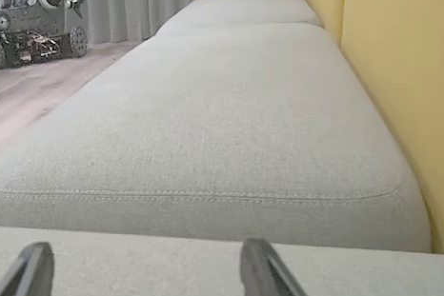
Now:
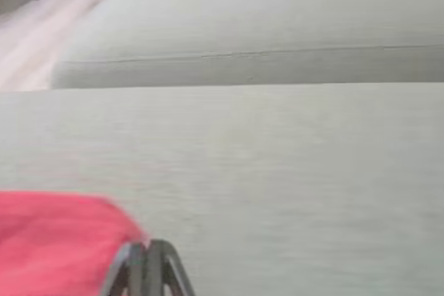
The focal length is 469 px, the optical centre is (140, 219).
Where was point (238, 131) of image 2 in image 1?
out of view
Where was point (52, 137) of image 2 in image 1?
out of view
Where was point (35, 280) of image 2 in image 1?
out of view
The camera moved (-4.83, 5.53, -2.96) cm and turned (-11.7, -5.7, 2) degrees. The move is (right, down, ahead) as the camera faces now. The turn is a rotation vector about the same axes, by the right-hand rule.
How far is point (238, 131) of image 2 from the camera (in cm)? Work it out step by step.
Same point in image 1: out of view, so can't triangulate
Depth ≈ 31.6 cm
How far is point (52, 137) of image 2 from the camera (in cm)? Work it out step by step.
Same point in image 1: out of view, so can't triangulate
Depth ≈ 36.2 cm
